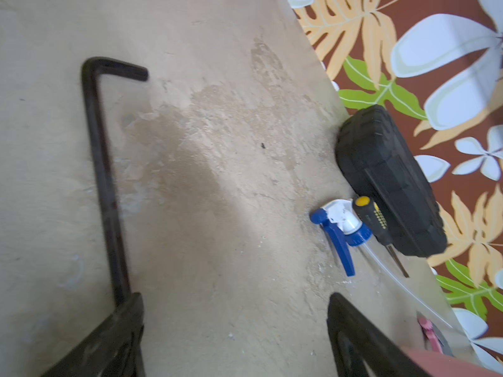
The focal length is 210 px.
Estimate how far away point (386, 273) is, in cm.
33.2
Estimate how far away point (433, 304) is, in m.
0.43
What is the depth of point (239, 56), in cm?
24.8
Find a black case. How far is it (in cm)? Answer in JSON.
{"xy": [379, 166], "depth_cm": 29.0}
